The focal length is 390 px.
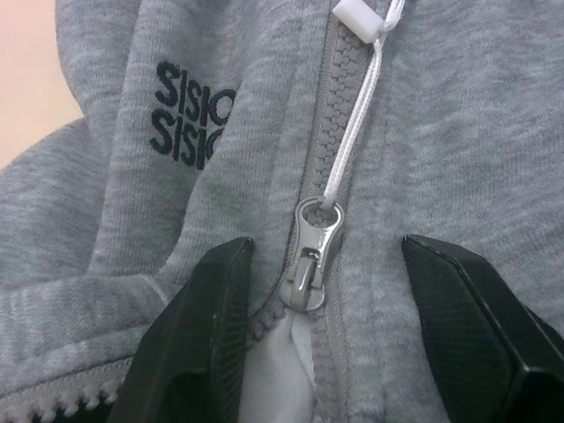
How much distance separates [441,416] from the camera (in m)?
0.079

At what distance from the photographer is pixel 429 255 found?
85mm

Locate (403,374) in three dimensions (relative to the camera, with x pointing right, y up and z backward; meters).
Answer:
(0.027, -0.036, -0.084)

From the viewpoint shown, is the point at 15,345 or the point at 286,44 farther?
the point at 286,44

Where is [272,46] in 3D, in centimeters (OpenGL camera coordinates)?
(-0.3, 4.7, -11.1)

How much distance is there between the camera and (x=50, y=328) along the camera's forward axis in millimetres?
68

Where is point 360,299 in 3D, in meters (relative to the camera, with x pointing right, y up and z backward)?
(0.019, -0.021, -0.093)

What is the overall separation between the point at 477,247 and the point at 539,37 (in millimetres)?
62

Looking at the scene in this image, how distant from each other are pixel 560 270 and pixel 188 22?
0.120 meters

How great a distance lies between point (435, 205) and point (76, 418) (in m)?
0.091

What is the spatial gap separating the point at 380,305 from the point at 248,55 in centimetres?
8.1

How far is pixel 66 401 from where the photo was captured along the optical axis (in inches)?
2.49

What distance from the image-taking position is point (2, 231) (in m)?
0.095

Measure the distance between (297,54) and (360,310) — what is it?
0.071 m

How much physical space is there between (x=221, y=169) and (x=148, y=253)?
29mm

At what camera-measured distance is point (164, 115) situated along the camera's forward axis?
111 mm

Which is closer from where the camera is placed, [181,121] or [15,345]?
[15,345]

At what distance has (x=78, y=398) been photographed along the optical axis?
0.211 ft

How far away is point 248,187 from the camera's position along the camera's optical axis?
106mm

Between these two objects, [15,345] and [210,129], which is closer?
[15,345]

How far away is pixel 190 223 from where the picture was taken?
0.336 ft
